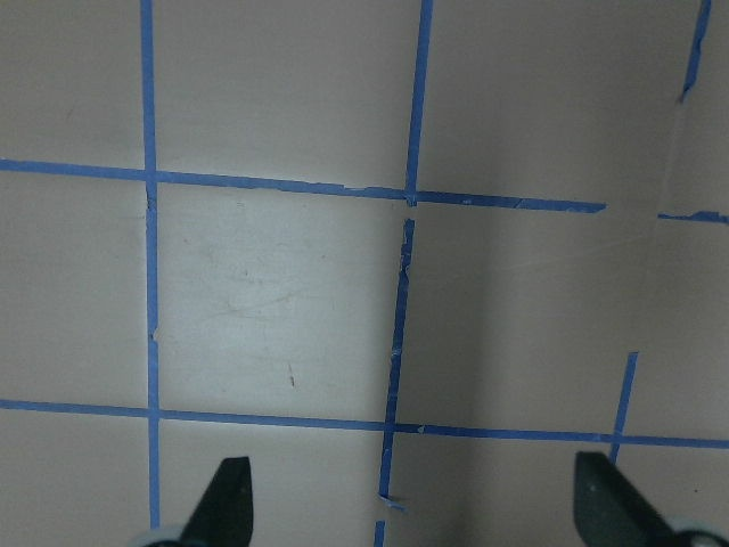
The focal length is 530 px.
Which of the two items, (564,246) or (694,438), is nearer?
(564,246)

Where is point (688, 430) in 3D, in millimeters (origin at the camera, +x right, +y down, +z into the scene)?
(340, 164, 557)

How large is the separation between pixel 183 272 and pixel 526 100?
0.356 m

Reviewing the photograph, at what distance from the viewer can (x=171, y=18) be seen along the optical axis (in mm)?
455

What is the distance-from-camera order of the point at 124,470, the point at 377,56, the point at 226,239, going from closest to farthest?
the point at 377,56, the point at 226,239, the point at 124,470

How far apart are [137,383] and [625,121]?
1.746 ft

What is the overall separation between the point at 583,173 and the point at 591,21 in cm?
13.2

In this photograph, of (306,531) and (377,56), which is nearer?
(377,56)

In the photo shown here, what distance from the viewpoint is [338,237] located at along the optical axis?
0.502 meters

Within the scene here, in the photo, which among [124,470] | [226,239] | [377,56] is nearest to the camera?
[377,56]

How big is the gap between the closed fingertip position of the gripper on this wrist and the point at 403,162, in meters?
0.365

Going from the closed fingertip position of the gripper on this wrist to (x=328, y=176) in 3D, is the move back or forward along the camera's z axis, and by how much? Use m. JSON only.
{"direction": "forward", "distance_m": 0.328}

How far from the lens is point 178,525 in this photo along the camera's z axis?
0.568 metres

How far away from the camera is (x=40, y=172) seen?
1.578 feet

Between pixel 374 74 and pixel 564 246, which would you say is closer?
pixel 374 74

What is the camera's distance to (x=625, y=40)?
1.535 ft

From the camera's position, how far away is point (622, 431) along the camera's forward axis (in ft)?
1.823

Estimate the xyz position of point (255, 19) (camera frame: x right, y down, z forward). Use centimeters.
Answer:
(-9.7, -22.1, 45.7)

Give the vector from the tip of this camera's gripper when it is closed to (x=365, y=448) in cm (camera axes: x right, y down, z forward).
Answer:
(-1.5, 12.3, 39.2)

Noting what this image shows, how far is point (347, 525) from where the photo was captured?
22.57 inches

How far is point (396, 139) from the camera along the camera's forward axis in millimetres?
482

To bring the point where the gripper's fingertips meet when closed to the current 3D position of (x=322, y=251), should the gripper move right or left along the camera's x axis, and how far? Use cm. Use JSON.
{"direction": "left", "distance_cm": 5.5}

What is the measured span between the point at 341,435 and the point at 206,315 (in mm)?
185

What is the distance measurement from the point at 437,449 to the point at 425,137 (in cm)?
31.8

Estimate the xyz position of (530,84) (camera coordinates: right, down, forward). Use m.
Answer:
(0.146, -0.171, 0.474)

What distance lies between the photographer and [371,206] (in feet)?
1.627

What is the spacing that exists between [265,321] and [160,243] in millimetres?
124
